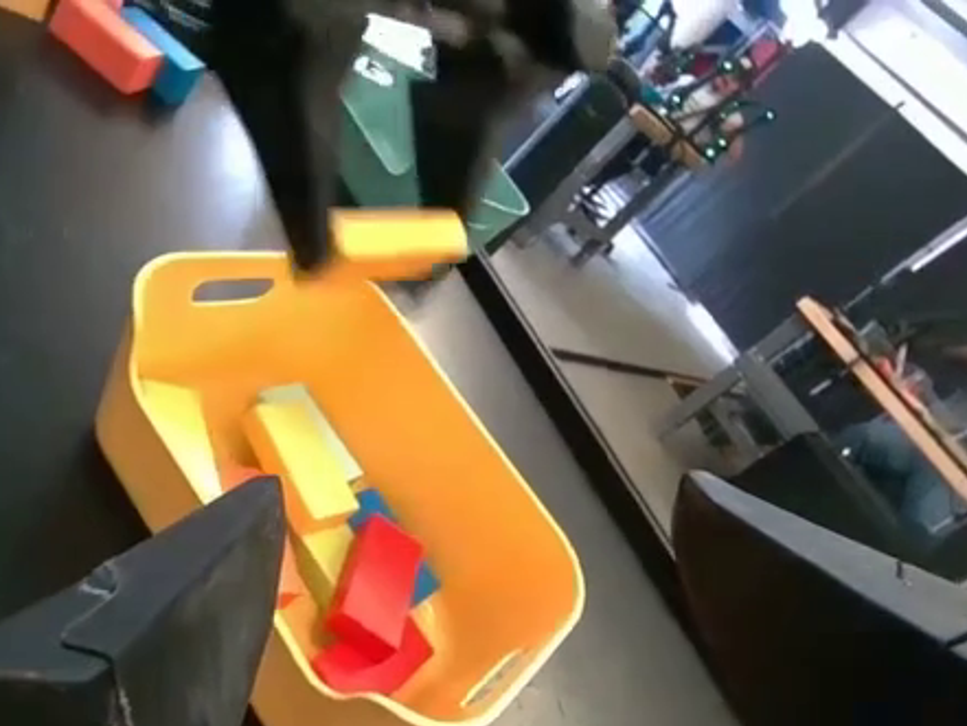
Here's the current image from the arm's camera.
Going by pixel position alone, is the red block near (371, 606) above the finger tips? no
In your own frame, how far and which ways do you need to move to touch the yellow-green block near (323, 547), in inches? 2.3 inches left / 4.7 inches down / 7.0 inches forward
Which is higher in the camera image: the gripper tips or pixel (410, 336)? pixel (410, 336)
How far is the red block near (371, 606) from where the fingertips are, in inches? 8.0 inches
